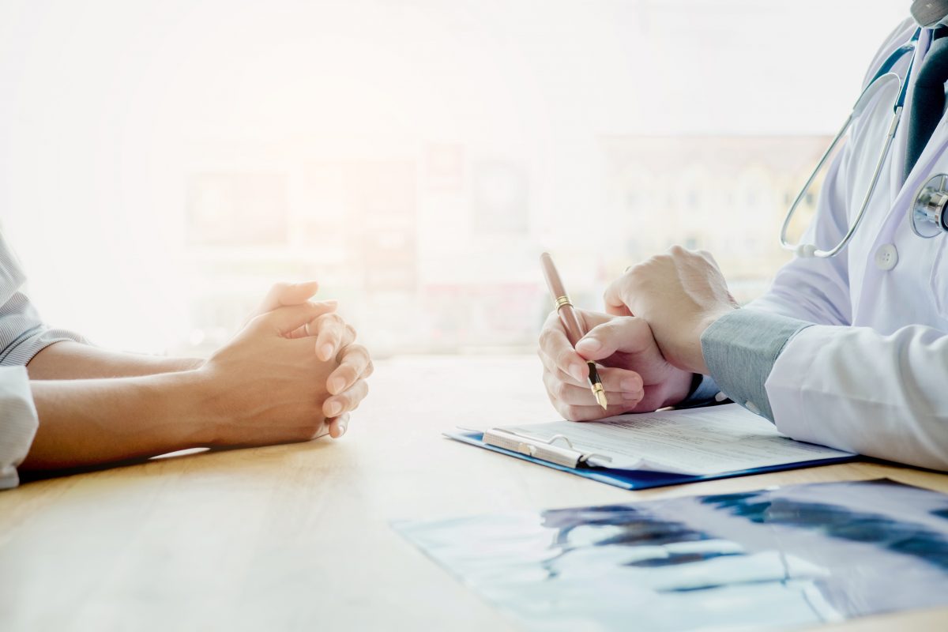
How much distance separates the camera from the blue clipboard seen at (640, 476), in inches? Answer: Around 31.5 inches
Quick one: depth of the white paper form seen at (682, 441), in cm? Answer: Around 90.6 centimetres
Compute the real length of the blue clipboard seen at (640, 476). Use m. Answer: Around 0.269 metres
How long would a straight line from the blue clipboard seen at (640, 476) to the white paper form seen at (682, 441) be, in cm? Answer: Around 11.5 centimetres
